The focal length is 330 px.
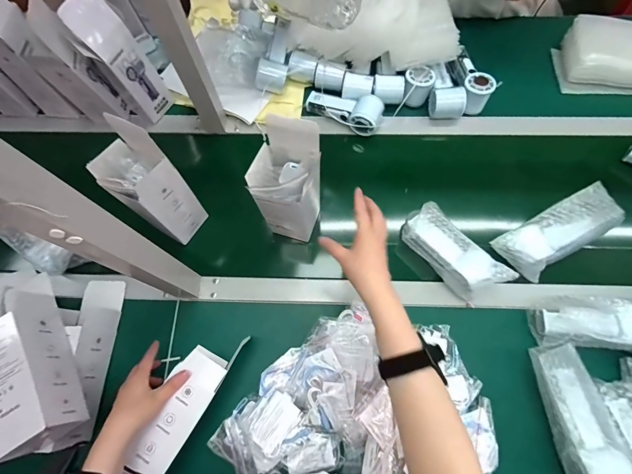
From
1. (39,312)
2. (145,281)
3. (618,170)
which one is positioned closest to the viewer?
(39,312)

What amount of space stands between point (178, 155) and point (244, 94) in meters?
0.246

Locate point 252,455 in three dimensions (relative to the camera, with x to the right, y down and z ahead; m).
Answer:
(-0.090, 0.309, 0.472)

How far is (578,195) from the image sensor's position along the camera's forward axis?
21.84 inches

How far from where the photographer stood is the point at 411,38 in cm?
60.3

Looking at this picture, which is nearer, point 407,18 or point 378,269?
point 378,269

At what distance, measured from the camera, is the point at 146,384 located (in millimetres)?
450

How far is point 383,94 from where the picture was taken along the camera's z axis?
2.168 feet

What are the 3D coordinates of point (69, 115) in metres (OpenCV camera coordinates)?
(-0.525, -0.258, 0.712)

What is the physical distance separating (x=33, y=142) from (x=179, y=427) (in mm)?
639

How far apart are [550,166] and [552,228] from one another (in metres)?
0.238

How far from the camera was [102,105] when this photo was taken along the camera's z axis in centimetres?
64.0

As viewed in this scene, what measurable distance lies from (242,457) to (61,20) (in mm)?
712

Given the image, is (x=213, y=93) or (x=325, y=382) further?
(x=213, y=93)

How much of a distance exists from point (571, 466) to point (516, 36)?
0.866 meters

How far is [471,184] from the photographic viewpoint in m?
0.763

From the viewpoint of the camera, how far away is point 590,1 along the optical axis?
1474 mm

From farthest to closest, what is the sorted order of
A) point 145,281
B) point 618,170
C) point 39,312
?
point 618,170
point 145,281
point 39,312

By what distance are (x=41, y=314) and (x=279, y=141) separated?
0.411 meters

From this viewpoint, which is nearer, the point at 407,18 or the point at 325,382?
the point at 325,382

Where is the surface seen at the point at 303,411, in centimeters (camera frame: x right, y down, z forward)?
(-1.9, 26.2, 50.4)

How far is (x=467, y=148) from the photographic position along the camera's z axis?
0.744 metres

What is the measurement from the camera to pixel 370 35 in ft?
2.029
